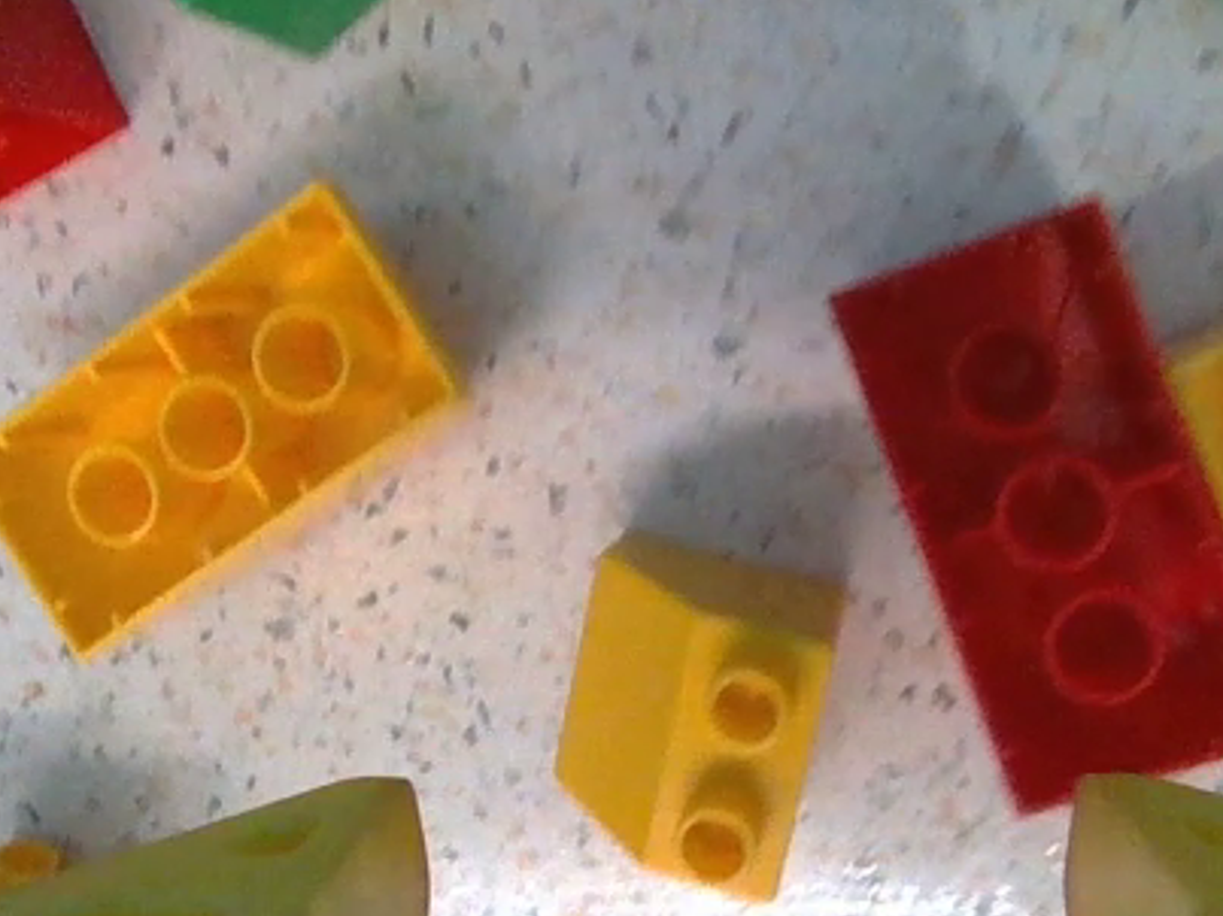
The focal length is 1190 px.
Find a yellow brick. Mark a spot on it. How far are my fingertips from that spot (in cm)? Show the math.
Where the fingertips would meet: at (744, 838), depth ~ 9.3 cm
Yellow brick: at (690, 702), depth ~ 13.3 cm
Ahead = object depth - fingertip depth = 13.3 - 9.3 = 4.0 cm
Right of the fingertips ~ -0.5 cm
Down from the fingertips ~ -0.1 cm
Distance = sqrt(ahead**2 + right**2 + down**2) = sqrt(4.0**2 + (-0.5)**2 + (-0.1)**2) = 4.0 cm
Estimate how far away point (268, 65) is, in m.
0.165
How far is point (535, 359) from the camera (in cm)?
16.2
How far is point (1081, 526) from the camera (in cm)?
13.3
